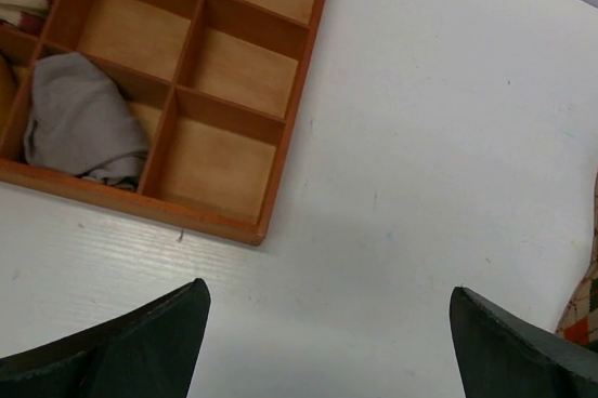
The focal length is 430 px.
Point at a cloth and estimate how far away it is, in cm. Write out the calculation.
Location: (82, 133)
Opposite edges: (74, 174), (100, 73)
Size in pixels = √((100 - 74)² + (174 - 73)²) = 104 px
Physical size ≈ 7.3 cm
Depth = focal length · physical size / size in pixels = 430 · 7.3 / 104 = 30.2 cm
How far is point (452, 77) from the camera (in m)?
0.43
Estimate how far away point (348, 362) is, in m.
0.35
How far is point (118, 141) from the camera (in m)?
0.28
